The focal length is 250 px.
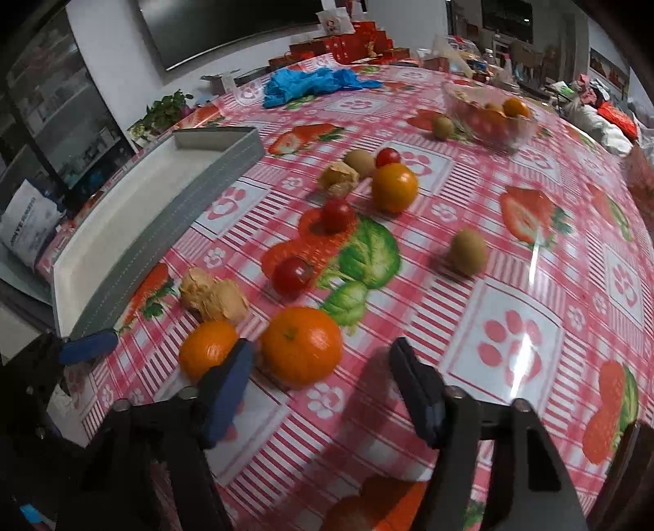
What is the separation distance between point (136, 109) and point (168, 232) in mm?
1755

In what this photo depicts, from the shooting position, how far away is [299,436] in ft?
0.352

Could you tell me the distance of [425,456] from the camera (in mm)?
90

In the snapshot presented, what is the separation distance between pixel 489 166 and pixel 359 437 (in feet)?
0.823

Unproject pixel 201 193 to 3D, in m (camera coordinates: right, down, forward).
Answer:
(-0.107, -0.077, 0.200)

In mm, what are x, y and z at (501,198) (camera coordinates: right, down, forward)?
(152, -68, 163)

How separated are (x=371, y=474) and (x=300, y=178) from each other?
8.82 inches

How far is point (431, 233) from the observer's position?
15.7cm

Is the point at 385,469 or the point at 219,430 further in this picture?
the point at 385,469

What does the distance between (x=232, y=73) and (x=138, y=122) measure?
0.821 m

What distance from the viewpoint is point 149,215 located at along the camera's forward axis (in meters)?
0.236

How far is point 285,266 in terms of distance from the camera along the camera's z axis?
13.9cm

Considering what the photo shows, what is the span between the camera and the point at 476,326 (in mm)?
119

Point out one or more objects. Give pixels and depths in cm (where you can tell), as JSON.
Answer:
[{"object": "blue plastic bag", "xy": [311, 86], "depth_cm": 33.6}, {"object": "tray", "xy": [135, 245], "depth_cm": 16.2}, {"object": "clear bowl", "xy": [491, 112]}, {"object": "bigger tangerine", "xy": [301, 346], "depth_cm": 10.2}]

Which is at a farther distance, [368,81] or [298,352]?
[368,81]

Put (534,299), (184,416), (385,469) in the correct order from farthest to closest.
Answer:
(534,299), (385,469), (184,416)

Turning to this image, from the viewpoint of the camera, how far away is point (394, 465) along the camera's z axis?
9.1 centimetres

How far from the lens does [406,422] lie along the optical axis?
0.334 feet
